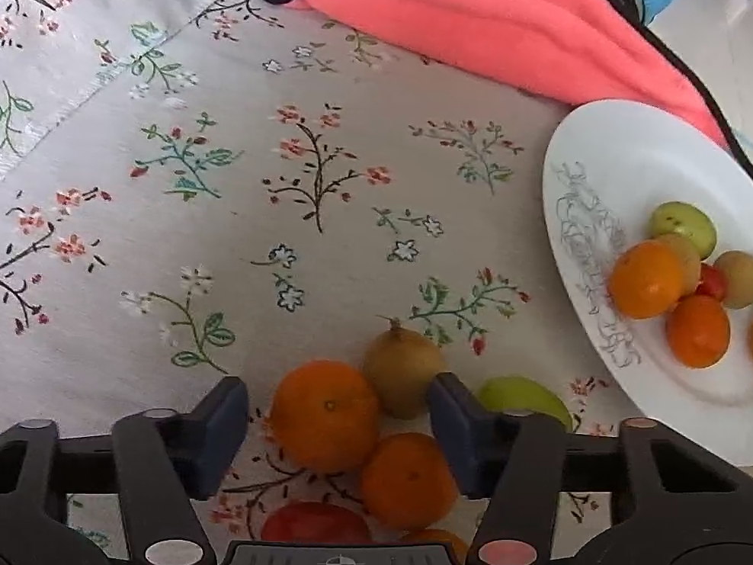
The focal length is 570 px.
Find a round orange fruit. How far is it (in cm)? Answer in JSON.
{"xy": [326, 410], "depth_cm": 15.5}
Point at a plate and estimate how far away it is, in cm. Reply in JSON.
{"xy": [618, 159], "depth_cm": 26.9}
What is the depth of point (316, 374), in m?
0.161
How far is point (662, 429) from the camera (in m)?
0.088
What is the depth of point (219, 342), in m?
0.179
